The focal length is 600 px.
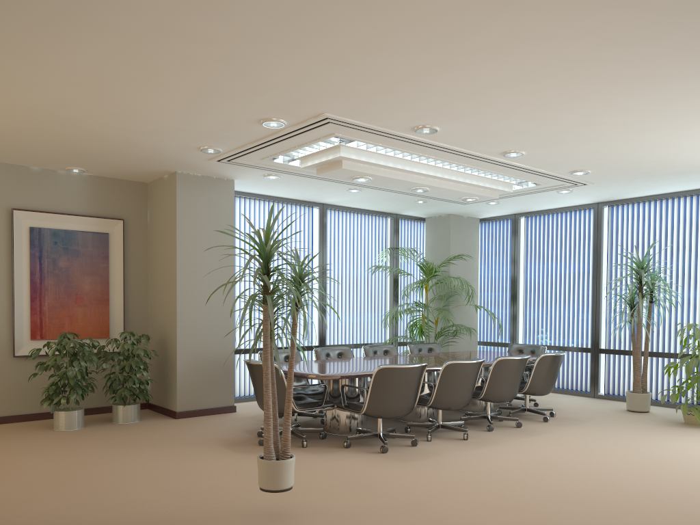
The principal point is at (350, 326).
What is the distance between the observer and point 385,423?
726cm

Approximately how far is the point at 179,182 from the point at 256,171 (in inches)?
37.3

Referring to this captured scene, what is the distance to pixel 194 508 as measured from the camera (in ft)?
13.7

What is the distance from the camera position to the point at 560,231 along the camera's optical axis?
391 inches

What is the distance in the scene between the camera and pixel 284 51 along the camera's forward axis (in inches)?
153

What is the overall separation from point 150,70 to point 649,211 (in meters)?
7.47

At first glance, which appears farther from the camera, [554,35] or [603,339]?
[603,339]

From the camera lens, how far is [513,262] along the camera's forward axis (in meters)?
10.6

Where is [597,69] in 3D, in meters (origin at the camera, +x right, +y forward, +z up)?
(1.70, 4.14, 1.77)

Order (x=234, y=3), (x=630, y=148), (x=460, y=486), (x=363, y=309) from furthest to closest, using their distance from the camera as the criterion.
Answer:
(x=363, y=309)
(x=630, y=148)
(x=460, y=486)
(x=234, y=3)

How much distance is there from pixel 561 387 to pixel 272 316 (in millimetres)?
7639

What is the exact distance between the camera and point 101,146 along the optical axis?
6246 millimetres

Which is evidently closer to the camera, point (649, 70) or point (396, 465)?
point (649, 70)

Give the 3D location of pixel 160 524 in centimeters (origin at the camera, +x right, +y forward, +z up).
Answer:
(-121, 385, -127)

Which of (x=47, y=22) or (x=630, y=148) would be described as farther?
(x=630, y=148)

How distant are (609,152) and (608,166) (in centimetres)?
66

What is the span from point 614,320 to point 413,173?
4.42 meters

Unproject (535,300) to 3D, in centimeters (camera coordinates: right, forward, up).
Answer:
(320, 1040, 45)

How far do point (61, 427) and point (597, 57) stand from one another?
6268 mm

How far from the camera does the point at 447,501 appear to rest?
4356 millimetres

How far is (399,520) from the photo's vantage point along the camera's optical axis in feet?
13.0

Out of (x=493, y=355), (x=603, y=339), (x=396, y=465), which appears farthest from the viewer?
(x=603, y=339)

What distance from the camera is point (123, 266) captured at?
7.85 metres
